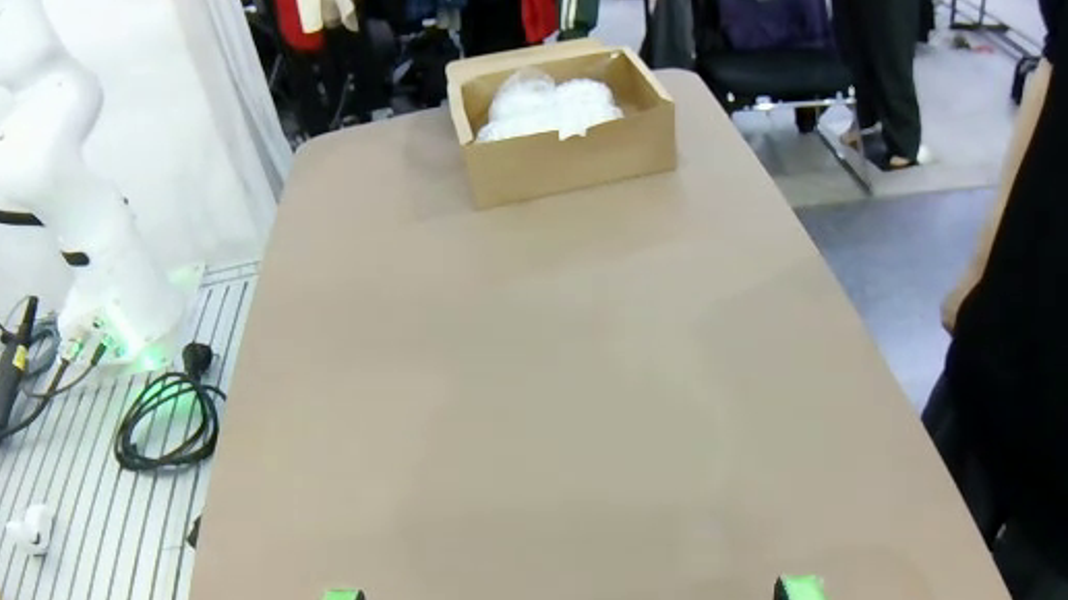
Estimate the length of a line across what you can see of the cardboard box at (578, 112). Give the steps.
Actual span ≈ 23.7 cm
Edge pixels: (458, 137), (667, 95)
Span in the image = √((667 - 458)² + (137 - 95)²) = 213 px
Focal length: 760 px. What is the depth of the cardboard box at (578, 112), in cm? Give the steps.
Distance from the camera = focal length × actual span / span in the image = 760 × 23.7 / 213 = 84.6 cm
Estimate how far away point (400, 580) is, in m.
0.523
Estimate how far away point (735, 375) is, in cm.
61.9
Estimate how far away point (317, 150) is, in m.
1.017
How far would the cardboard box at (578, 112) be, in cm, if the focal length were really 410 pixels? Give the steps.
Distance from the camera = focal length × actual span / span in the image = 410 × 23.7 / 213 = 45.6 cm
